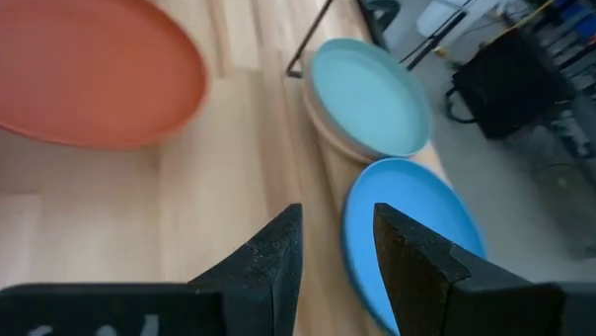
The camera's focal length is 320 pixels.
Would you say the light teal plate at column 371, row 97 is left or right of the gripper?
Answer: right
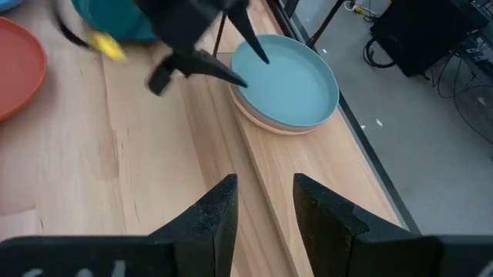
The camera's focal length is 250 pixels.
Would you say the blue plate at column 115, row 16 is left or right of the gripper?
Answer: left
